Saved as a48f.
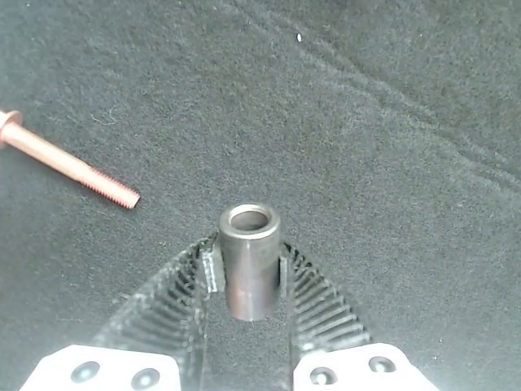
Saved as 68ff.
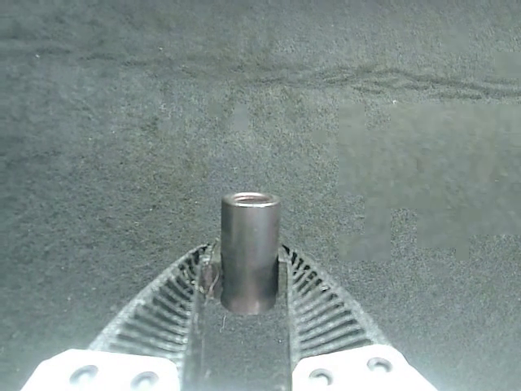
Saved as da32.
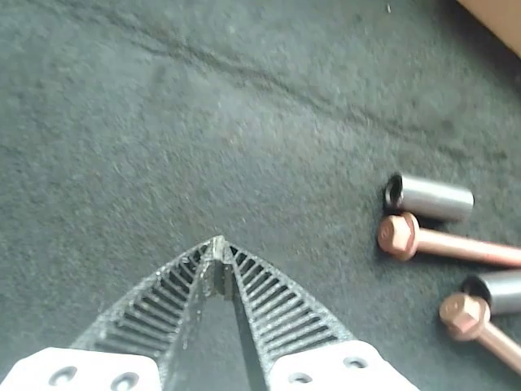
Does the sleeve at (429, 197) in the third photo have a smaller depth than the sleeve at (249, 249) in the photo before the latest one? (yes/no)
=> No.
